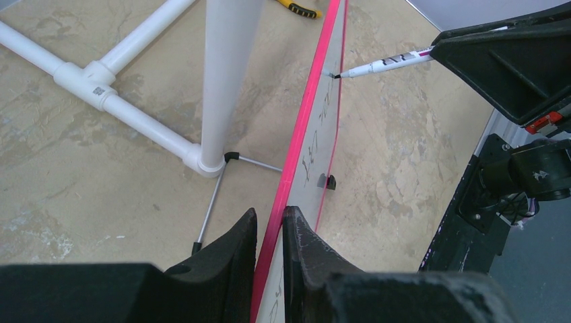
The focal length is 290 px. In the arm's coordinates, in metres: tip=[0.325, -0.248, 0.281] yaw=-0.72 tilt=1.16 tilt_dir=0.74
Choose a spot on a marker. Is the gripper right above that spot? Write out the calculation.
Marker: at (417, 56)
Where the gripper would land: (274, 211)
Gap right in the picture ≈ 0.110 m
Gap up in the picture ≈ 0.123 m
Picture right, in the arm's axes = (cos(yaw), sin(yaw)) = (cos(-0.72), sin(-0.72)) = (0.752, -0.659)
Picture up, in the arm's axes = (-sin(yaw), cos(yaw)) = (0.659, 0.752)
Move = gap right × picture right + gap up × picture up = 0.110 × (0.752, -0.659) + 0.123 × (0.659, 0.752) = (0.164, 0.020) m
Goal = tip + move = (0.325, -0.248) + (0.164, 0.020) = (0.489, -0.228) m
Distance to move = √(0.164² + 0.020²) = 0.165 m
Lined up (within 0.02 m)? 0.165 ≥ 0.02, so no
